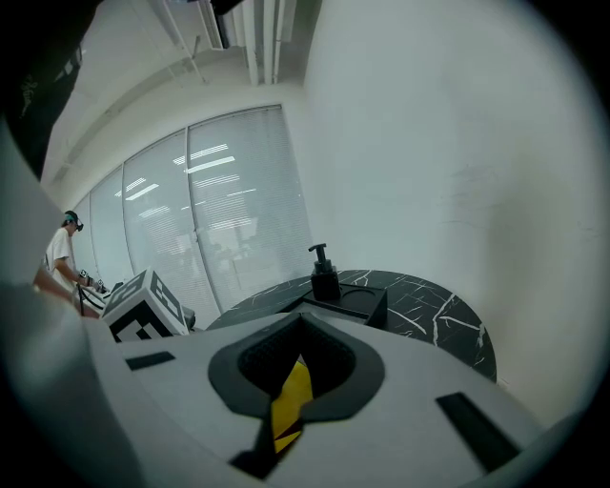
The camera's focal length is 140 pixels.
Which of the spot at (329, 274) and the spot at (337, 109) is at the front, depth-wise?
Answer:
spot at (329, 274)
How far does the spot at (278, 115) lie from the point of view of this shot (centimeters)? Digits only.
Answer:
125.2
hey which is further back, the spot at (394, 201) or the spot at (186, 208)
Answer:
spot at (186, 208)
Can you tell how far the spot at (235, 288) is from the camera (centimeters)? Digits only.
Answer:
133.5
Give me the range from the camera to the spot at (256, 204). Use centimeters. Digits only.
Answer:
130.5
